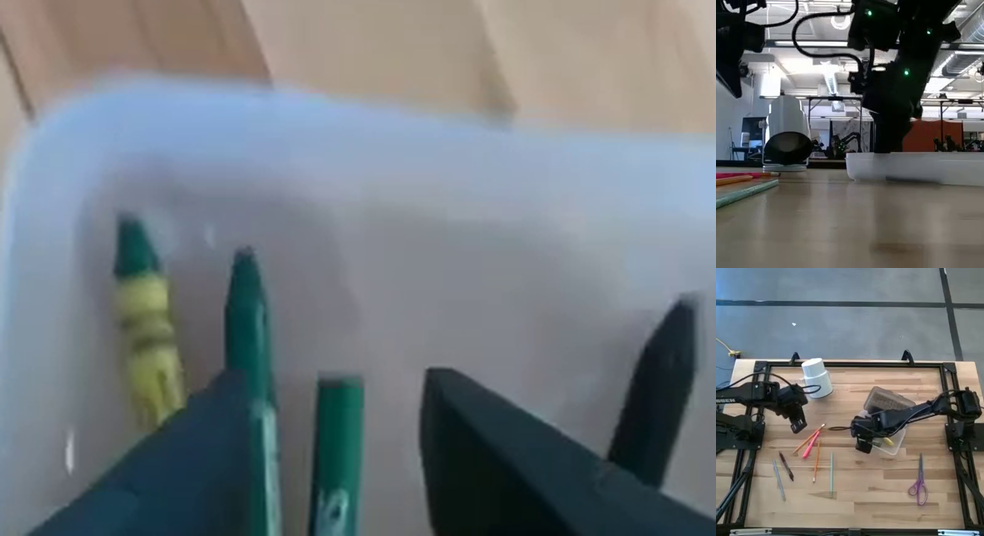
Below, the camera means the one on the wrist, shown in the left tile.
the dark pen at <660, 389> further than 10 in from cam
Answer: no
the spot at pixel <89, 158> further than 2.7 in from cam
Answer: yes
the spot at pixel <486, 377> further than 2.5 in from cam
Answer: yes
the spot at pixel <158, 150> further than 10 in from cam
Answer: no
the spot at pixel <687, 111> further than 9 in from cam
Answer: no
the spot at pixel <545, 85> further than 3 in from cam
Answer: yes
